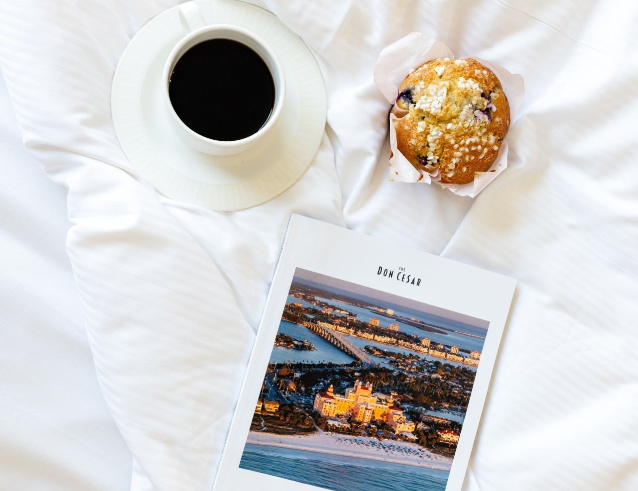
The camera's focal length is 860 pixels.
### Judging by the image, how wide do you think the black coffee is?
7.4 cm

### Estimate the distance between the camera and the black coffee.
60.1 cm

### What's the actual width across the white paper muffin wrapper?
12.7 cm

